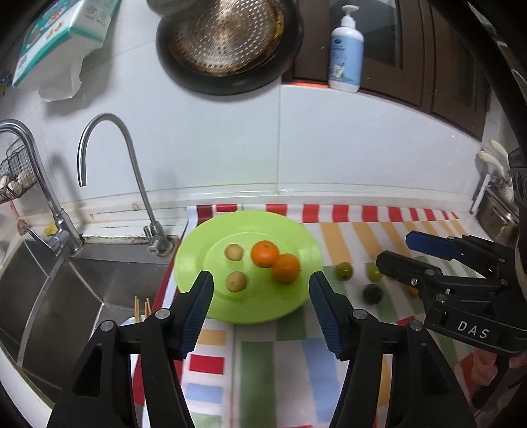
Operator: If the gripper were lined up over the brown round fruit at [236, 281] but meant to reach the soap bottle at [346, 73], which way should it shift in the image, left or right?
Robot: right
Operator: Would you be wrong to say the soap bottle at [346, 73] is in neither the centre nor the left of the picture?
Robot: no
